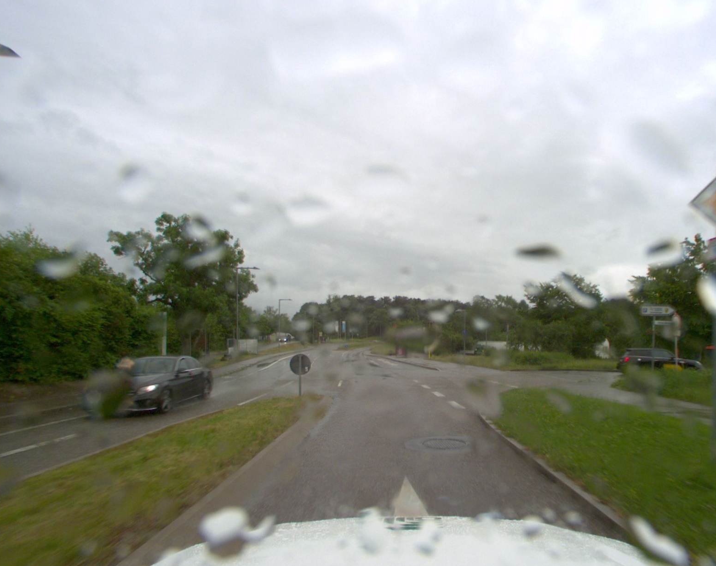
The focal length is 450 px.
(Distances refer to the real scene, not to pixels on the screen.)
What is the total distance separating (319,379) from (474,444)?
53.4 feet

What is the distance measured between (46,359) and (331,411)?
10.5 m

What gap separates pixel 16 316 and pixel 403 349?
5767 cm

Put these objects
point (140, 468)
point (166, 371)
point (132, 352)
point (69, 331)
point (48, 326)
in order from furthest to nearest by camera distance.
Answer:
point (132, 352) → point (69, 331) → point (48, 326) → point (166, 371) → point (140, 468)

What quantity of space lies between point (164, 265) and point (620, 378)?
34211 millimetres

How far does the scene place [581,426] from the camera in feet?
21.3

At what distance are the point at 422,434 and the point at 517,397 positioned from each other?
4501 millimetres

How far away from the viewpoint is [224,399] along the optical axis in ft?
46.5

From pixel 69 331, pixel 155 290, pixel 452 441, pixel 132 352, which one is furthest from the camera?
pixel 155 290

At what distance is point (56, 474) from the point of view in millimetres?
4997

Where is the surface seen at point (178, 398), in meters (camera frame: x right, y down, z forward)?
(-4.72, 3.07, 12.10)

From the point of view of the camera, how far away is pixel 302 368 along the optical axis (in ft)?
41.8

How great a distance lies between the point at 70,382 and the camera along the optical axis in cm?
1591

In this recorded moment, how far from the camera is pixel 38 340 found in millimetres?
14464

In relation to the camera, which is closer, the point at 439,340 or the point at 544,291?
the point at 544,291

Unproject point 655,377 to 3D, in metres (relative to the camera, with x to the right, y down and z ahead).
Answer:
(9.27, 2.85, 12.79)

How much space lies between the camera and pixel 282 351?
236 feet

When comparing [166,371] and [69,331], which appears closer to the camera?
[166,371]

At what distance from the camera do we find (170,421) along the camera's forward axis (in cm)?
1005

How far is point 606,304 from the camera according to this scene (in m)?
35.9

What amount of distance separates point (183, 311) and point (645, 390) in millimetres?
37057

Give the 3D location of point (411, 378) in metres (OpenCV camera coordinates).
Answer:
(2.76, 4.73, 21.77)

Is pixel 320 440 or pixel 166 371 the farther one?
pixel 166 371
